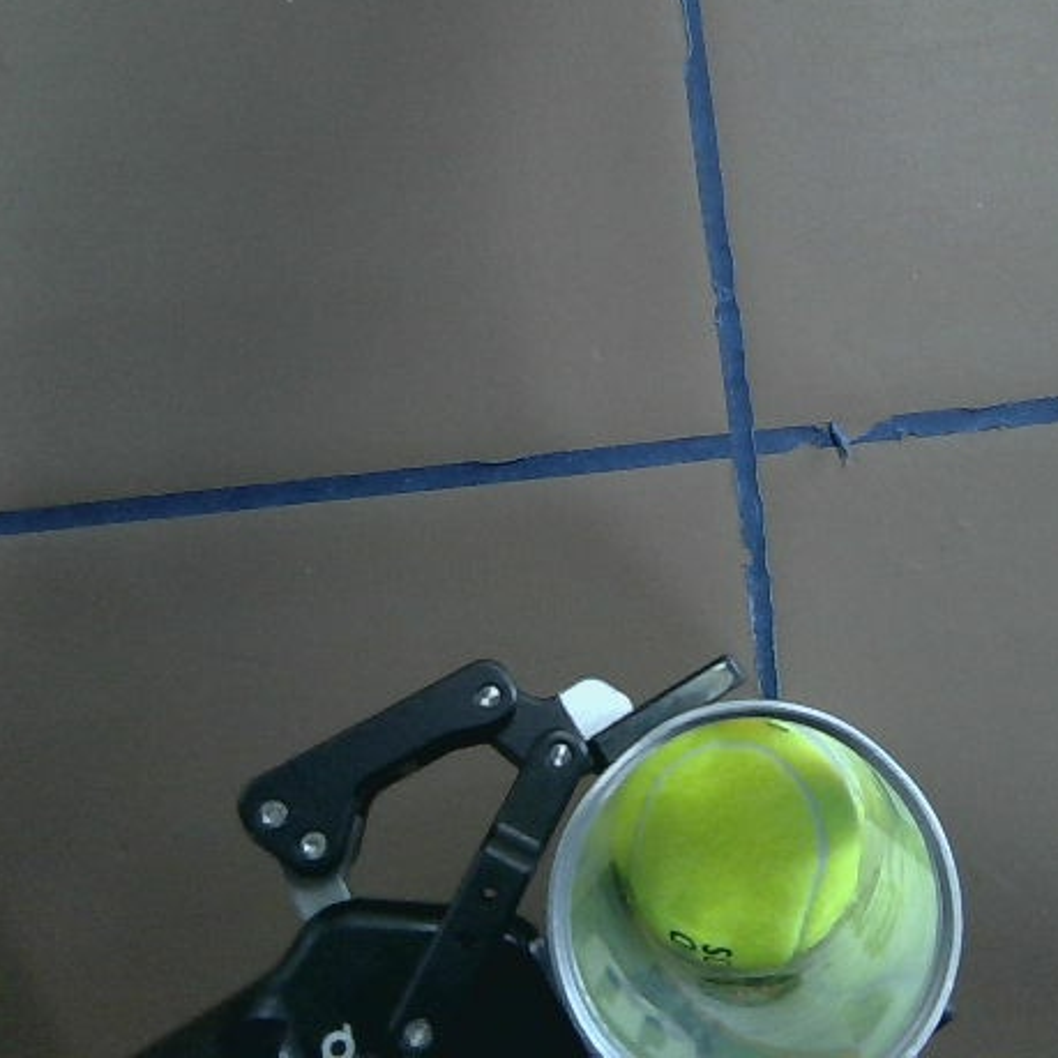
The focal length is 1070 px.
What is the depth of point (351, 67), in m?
0.452
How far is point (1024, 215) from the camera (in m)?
0.425
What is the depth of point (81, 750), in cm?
42.7
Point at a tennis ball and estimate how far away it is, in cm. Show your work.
Pixel: (734, 826)
Edge pixels: (735, 720), (735, 973)
Span in pixels = 973 − 720 = 253 px
Physical span ≈ 5.2 cm
Depth = focal length × physical span ÷ span in pixels = 1070 × 5.2 ÷ 253 = 22.0 cm
